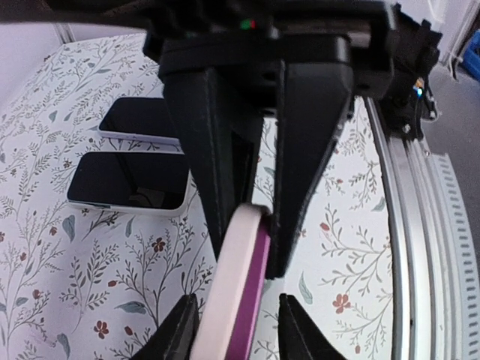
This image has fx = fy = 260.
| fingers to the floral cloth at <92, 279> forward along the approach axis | 0.087 metres |
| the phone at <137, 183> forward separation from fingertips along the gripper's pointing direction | 0.173 metres |
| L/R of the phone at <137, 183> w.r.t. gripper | left |
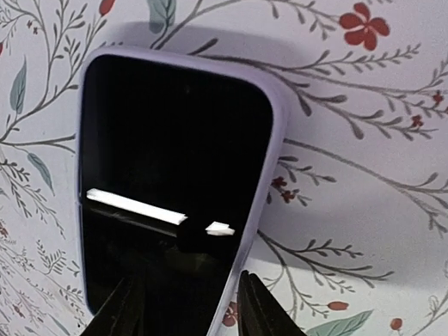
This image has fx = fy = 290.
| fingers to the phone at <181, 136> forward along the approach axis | 0.020 metres |
